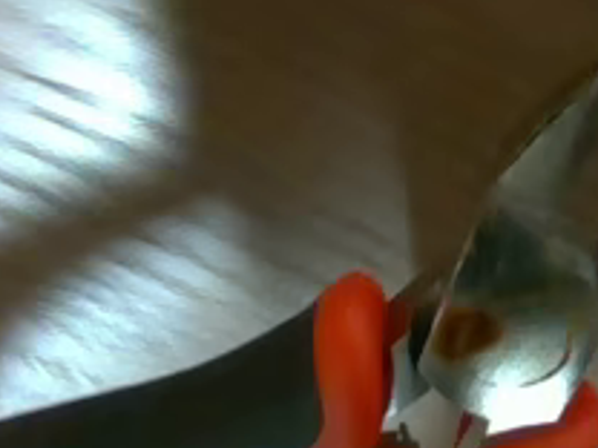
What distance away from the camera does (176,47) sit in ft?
0.299

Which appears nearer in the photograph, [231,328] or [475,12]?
[475,12]

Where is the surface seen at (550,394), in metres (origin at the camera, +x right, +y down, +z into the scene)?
(0.024, 0.016, 0.085)

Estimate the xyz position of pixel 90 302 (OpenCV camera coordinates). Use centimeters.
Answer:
(-2.1, 0.9, 10.6)

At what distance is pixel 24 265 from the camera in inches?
4.10

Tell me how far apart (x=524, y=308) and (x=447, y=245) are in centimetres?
1.6

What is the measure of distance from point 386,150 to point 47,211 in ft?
0.113

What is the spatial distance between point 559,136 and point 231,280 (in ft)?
0.125

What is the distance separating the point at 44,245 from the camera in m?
0.103

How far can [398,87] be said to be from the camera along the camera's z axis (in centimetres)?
9.1

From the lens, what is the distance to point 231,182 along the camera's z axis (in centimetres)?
9.8

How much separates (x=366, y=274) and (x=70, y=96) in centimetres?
3.4

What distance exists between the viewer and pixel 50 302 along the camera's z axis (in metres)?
0.106

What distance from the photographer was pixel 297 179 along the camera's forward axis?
9.7 cm

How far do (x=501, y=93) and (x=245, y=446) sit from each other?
4.2cm

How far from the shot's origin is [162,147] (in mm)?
96

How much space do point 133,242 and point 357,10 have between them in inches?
1.34

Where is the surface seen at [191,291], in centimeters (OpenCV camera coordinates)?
(-1.1, 0.7, 10.5)

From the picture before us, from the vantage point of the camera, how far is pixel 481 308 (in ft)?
0.282
